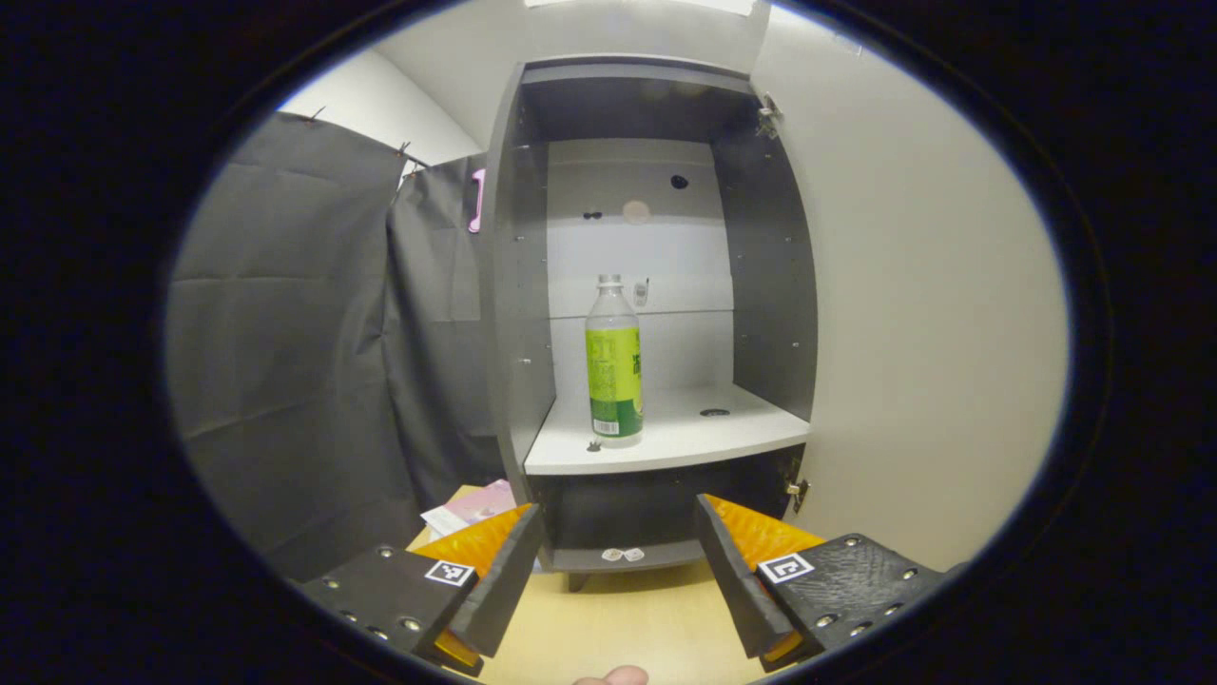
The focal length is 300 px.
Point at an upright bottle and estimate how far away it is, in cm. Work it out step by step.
Pixel: (613, 366)
Endpoints: (585, 358), (640, 355)
Span in the image = sqrt((640 - 585)**2 + (358 - 355)**2) = 55 px
Real span ~ 6.1 cm
Depth = focal length * real span / span in the image = 300 * 6.1 / 55 = 33.3 cm
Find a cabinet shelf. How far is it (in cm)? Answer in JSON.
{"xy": [685, 442], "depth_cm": 35.1}
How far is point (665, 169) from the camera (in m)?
0.554
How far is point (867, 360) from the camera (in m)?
0.228
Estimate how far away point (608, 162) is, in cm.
54.5
